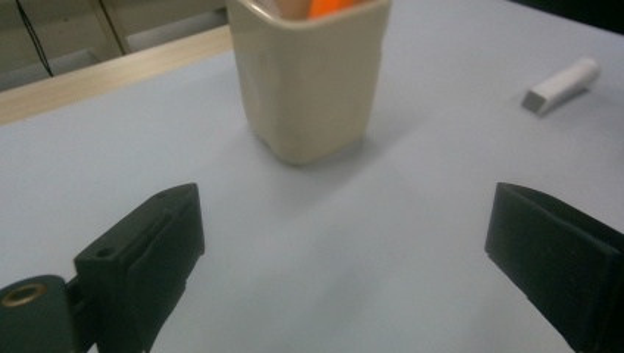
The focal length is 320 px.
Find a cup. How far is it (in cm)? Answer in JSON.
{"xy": [308, 78], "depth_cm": 17.5}
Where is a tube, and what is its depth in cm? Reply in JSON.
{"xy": [562, 86], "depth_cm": 28.3}
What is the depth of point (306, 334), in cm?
16.0
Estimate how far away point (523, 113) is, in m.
0.287
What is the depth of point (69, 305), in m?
0.055
